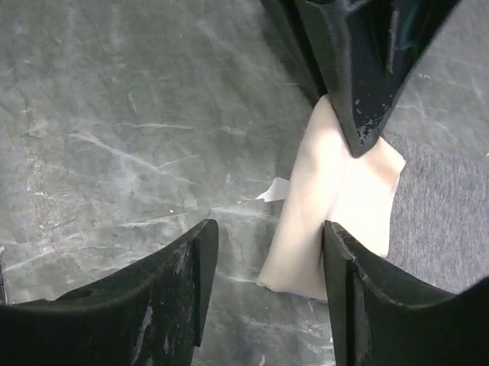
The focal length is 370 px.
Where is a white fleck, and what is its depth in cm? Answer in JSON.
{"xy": [276, 192], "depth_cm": 16.8}
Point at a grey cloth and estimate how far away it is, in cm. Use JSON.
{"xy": [486, 220], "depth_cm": 19.4}
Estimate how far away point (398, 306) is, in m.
0.055
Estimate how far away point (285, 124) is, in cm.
17.5
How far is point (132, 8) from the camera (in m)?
0.165
